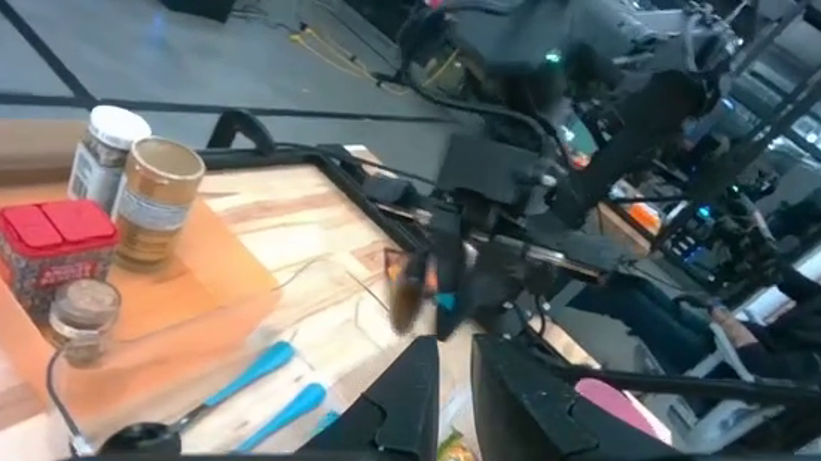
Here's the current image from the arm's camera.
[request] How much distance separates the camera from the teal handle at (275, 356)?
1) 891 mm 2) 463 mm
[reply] 2
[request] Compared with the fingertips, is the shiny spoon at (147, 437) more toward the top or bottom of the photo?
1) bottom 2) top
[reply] 1
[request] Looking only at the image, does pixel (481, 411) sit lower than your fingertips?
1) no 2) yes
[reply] 2
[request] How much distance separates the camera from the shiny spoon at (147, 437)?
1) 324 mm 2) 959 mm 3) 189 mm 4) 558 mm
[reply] 1
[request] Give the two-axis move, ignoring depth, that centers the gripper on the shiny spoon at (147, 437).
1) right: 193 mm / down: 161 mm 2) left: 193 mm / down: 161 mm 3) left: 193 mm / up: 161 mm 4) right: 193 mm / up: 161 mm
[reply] 2
